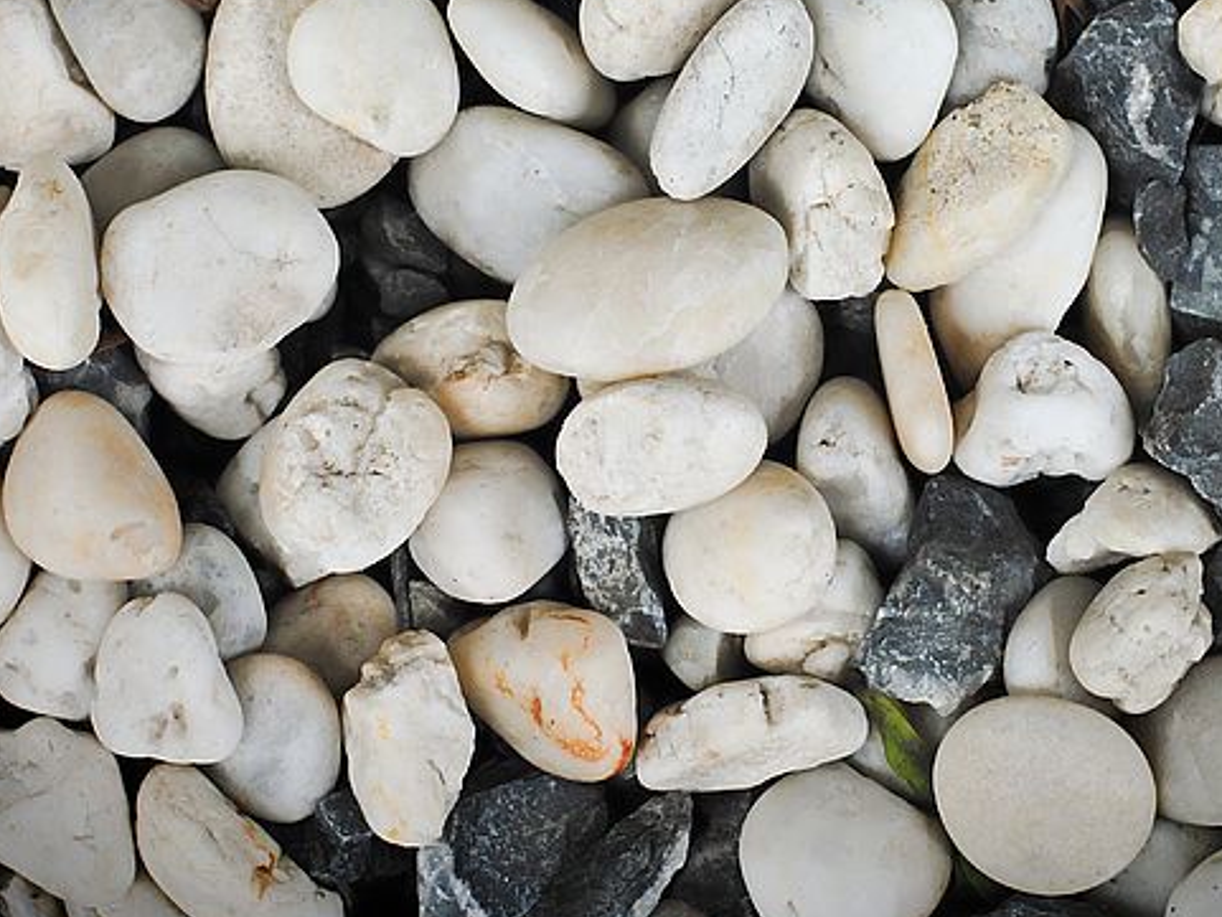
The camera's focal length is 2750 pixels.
longest side of the pale beige pebble at (649,288) (metres):
0.048
width across the pale beige pebble at (649,288) (metres):
0.029
viewer distance to the white stone with orange stain at (407,737) (metres):
0.464
